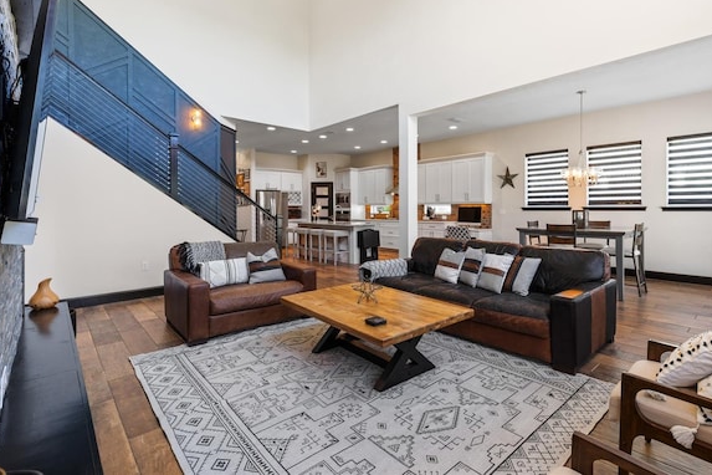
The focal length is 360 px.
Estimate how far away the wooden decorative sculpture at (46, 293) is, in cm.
302.5
